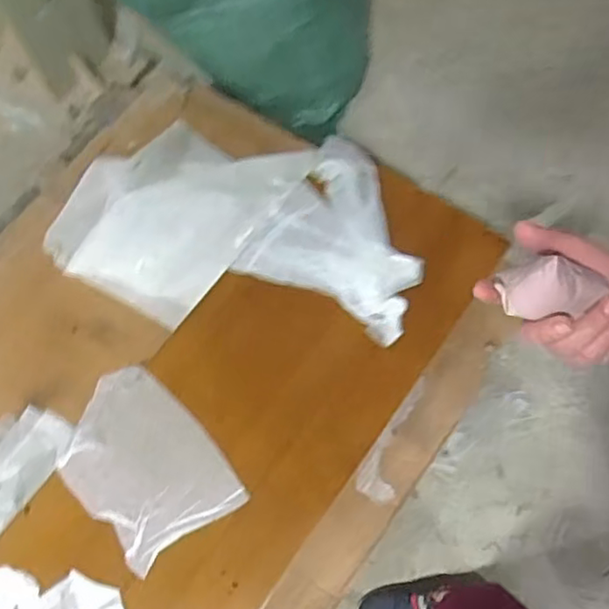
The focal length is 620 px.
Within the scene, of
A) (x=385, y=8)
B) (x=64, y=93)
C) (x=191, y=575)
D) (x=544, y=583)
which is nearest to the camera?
(x=191, y=575)

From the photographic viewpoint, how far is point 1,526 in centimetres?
100.0

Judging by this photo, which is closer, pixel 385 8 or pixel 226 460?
pixel 226 460

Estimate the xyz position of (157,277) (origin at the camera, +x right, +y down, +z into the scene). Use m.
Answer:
(-0.283, -0.052, 1.205)

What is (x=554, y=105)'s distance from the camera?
1499 mm

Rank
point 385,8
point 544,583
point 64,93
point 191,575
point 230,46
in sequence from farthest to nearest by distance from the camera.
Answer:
point 385,8 > point 64,93 > point 230,46 > point 544,583 > point 191,575

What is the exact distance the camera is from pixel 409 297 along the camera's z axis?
1.12m

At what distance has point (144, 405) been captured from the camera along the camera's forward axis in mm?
1053

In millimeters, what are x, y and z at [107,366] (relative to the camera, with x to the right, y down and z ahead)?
(-373, 117, 1177)

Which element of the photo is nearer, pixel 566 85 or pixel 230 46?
pixel 230 46

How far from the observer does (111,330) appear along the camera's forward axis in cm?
119.5

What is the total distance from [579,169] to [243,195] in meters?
0.77

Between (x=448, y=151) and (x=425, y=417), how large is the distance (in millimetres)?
695

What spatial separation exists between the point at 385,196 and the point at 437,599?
0.71 meters

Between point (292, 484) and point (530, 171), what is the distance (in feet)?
2.91

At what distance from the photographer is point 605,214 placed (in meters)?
1.38

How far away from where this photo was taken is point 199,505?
991mm

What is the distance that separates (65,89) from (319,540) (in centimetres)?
116.1

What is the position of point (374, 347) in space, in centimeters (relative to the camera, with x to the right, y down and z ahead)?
(12.1, 7.5, 107.3)

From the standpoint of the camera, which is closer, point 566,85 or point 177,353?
point 177,353

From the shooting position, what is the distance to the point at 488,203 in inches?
54.76

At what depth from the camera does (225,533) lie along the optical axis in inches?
38.56

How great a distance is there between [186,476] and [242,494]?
0.318 ft
